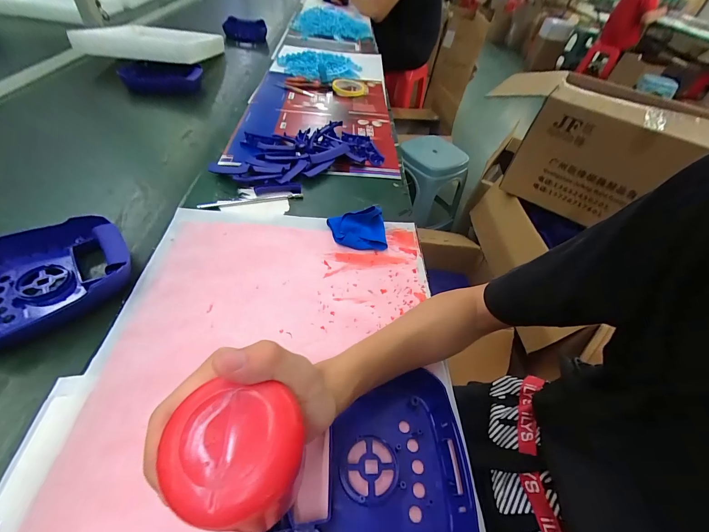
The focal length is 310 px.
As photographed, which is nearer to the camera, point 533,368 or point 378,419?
point 378,419

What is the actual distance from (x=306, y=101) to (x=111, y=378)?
818 millimetres

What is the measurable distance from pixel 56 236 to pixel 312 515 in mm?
491

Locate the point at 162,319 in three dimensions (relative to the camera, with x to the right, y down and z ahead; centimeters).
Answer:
(-23.3, 6.5, 37.2)

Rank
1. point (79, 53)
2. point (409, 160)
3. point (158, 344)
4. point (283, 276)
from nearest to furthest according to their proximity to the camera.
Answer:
point (158, 344)
point (283, 276)
point (79, 53)
point (409, 160)

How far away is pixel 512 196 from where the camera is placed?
110.9 centimetres

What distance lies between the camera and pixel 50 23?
3.350ft

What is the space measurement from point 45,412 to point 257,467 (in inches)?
12.30

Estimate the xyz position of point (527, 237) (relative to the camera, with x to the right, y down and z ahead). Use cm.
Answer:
(64.9, -10.7, 115.3)

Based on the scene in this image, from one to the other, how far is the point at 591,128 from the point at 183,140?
1.112 meters

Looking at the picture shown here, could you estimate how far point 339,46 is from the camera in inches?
48.36

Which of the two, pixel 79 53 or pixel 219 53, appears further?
pixel 219 53

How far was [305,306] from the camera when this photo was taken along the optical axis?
418mm

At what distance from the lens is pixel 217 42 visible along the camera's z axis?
42.30 inches

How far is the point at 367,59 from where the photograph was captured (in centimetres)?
136.4

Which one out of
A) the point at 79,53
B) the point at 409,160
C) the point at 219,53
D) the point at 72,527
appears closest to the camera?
the point at 72,527

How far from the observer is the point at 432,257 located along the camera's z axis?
1.227 meters

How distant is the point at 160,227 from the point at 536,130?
112.0 cm

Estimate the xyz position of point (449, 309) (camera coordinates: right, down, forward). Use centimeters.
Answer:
(10.7, 4.9, 34.6)

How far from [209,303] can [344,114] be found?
26.10 inches

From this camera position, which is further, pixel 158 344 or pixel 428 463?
pixel 158 344

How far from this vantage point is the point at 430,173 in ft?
4.519

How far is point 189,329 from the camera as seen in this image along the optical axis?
1.215 ft
